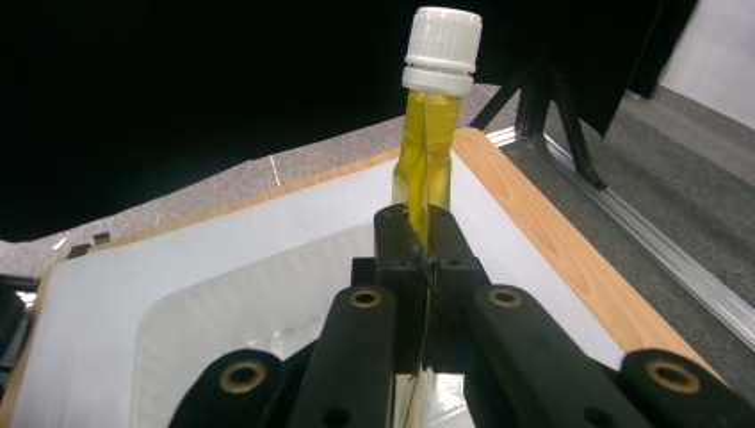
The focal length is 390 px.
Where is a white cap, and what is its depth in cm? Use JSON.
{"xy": [447, 29], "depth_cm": 9.8}
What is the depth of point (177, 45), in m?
1.003
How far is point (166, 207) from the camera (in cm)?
145.4
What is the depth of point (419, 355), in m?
0.082
